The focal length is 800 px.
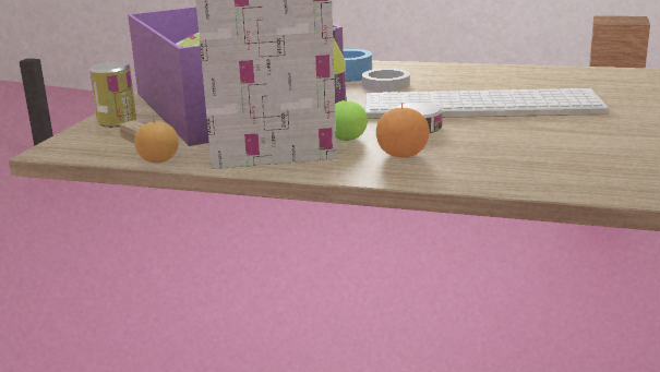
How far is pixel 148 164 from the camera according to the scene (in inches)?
51.22

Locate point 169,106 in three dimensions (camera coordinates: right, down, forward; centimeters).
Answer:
(-29.3, -14.5, 145.6)

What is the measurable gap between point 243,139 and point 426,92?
0.468 m

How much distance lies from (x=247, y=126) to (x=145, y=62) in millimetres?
431

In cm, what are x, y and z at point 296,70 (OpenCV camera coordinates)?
(-5.2, -17.7, 122.9)

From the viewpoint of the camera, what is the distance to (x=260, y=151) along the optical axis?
1268mm

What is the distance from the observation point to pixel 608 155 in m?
1.265

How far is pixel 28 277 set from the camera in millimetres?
2721

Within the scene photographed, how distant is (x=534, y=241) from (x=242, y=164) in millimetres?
1819

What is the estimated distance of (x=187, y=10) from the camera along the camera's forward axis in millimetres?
1696

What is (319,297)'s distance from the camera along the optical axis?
2.541 m

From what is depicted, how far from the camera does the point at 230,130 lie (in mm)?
1249

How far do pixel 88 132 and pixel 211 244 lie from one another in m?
1.478

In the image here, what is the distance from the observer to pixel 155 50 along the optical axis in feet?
4.844

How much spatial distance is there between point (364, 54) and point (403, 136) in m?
0.582

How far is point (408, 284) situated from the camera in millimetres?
2603

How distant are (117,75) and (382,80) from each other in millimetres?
532

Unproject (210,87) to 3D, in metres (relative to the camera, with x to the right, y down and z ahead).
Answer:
(-0.183, -0.150, 1.220)
